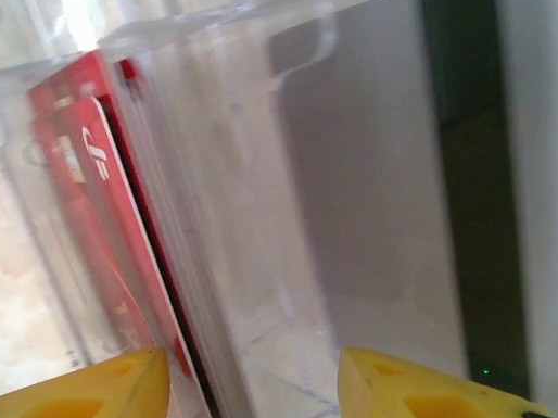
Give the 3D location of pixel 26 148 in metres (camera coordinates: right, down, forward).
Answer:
(-0.068, -0.016, 0.110)

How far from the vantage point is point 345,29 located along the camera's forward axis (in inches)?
3.15

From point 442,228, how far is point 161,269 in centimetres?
5.4

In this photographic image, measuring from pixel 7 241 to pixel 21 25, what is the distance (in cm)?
5.7

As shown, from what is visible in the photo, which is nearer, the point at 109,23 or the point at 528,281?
the point at 528,281

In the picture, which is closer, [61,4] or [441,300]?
[441,300]

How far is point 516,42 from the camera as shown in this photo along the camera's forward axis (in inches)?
2.55

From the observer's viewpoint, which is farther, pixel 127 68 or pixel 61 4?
pixel 61 4

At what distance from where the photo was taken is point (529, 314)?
7.9 centimetres

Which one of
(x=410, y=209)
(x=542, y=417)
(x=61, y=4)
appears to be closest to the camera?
(x=542, y=417)

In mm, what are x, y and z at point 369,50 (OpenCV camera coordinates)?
(16, -29, 79)

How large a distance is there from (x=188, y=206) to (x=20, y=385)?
0.278 feet

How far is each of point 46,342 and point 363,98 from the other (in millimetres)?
109

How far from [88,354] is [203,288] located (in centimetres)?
6.8

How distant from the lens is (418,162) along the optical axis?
0.081 metres

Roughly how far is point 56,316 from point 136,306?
0.040m

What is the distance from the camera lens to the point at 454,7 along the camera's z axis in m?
0.068

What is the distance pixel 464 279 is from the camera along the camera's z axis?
0.277 ft

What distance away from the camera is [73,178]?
0.099 metres

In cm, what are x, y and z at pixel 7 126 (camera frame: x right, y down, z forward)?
(-7.1, -2.2, 10.7)

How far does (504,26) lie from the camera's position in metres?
0.065

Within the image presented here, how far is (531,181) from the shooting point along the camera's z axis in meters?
0.071

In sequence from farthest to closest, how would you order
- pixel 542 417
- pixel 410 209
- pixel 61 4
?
pixel 61 4 > pixel 410 209 > pixel 542 417
